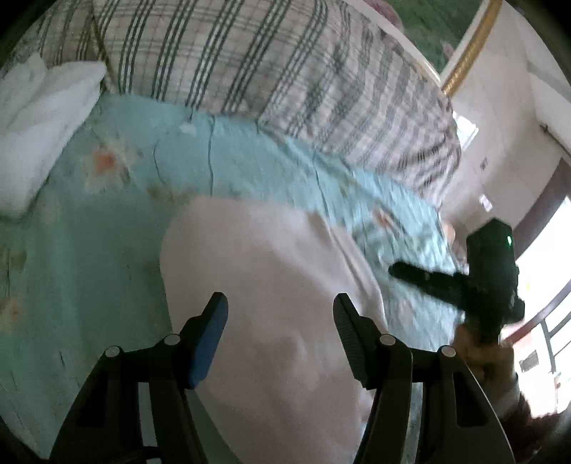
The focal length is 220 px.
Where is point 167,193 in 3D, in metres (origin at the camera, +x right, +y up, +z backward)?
(-0.157, 0.065, -0.271)

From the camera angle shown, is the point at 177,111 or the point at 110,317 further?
the point at 177,111

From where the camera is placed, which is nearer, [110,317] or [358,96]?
[110,317]

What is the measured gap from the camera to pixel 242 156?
38.2 cm

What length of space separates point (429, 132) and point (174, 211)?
0.83m

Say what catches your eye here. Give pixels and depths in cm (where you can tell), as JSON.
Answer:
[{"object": "white garment", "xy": [271, 285], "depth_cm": 20.5}, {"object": "teal floral bedspread", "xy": [89, 257]}]

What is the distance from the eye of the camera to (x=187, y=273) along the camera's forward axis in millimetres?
175

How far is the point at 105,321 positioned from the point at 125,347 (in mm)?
32

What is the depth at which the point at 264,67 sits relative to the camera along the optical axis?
13.03 inches

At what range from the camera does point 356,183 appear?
0.53m

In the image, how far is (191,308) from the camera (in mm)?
160

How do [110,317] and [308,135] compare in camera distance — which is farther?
[308,135]

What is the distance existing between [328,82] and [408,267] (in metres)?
0.41

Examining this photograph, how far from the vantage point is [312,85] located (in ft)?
1.25

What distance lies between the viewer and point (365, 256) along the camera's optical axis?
432 millimetres

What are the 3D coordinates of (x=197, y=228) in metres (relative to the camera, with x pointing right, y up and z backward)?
(-0.080, 0.011, -0.202)

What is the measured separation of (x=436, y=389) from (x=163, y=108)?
1.645 feet

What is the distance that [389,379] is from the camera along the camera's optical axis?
0.180 feet
